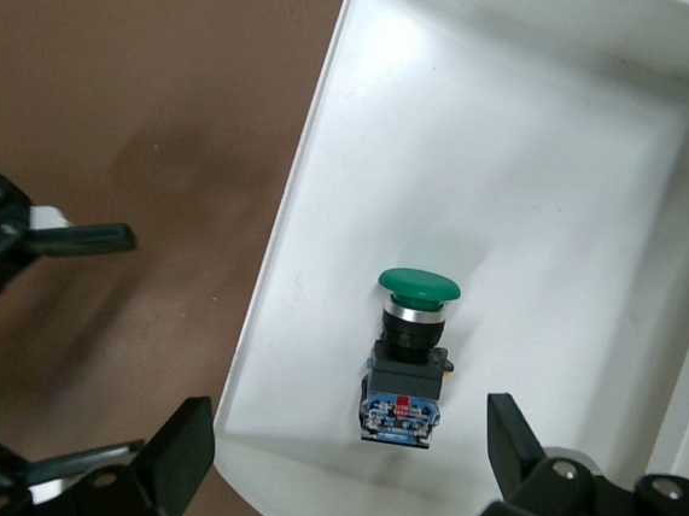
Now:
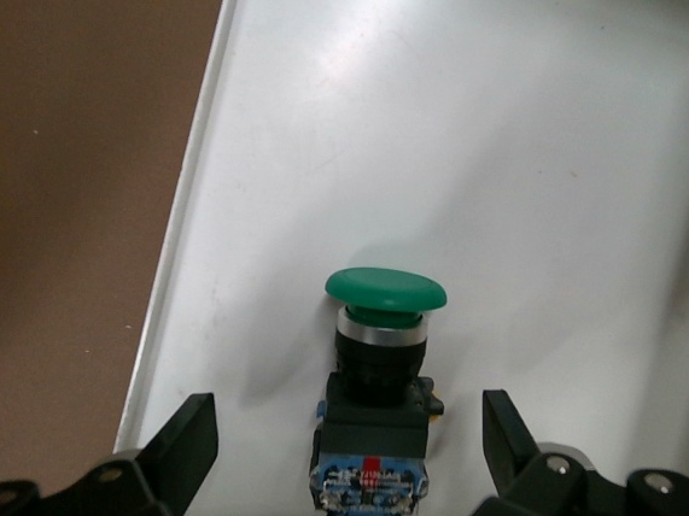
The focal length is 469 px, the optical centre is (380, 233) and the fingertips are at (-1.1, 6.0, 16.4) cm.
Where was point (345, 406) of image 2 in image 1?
[387, 361]
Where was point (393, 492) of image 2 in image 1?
[416, 421]
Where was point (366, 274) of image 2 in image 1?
[406, 273]
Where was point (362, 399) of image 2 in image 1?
[398, 357]
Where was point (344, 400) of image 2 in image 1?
[386, 357]
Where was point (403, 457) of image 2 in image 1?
[424, 397]
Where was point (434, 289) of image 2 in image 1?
[453, 287]
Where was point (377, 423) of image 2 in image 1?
[408, 373]
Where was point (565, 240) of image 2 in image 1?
[550, 256]
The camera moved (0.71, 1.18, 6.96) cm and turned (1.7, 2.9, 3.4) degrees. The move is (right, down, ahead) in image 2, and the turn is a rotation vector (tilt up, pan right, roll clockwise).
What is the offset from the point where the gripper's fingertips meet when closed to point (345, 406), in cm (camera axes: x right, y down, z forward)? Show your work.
Same point in image 1: (387, 361)
Lens distortion: small
Without the rotation = (387, 361) rotated by (-1.7, -2.9, -3.4) degrees = (371, 376)
Disparity in y = 376 - 406 = -30 px
Pixels from centre = 376 - 233 = 143 px
Depth = (focal length * move down - pixels from centre * move ahead) / disparity = (469 * 1.18 - 143 * 6.96) / (-30) = (553.42 - 995.28) / (-30) = -441.86 / (-30) = 14.7 cm
Right of the camera = (x - centre x) * depth / focal length = (345 - 380) * 14.7 / 469 = -1.1 cm
Down from the camera = (y - centre y) * depth / focal length = (406 - 233) * 14.7 / 469 = 5.4 cm
From the fingertips = (right, down, depth) - fingertips = (-1.1, 5.4, 14.7) - (-1.1, 6.0, 16.4) = (0.0, -0.6, -1.7) cm
If I closed now, would that point be between the fingertips? yes
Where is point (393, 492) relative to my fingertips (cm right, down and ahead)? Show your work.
Same point in image 1: (416, 421)
Lens distortion: small
Without the rotation = (416, 421) rotated by (-1.7, -2.9, -3.4) degrees = (404, 435)
Disparity in y = 435 - 492 = -57 px
Pixels from centre = 435 - 233 = 202 px
Depth = (focal length * move down - pixels from centre * move ahead) / disparity = (469 * 1.18 - 202 * 6.96) / (-57) = (553.42 - 1405.92) / (-57) = -852.5 / (-57) = 15.0 cm
Right of the camera = (x - centre x) * depth / focal length = (393 - 380) * 15.0 / 469 = 0.4 cm
Down from the camera = (y - centre y) * depth / focal length = (492 - 233) * 15.0 / 469 = 8.3 cm
From the fingertips = (right, down, depth) - fingertips = (0.4, 8.3, 15.0) - (-1.1, 6.0, 16.4) = (1.5, 2.3, -1.4) cm
If I closed now, would that point be between the fingertips? no
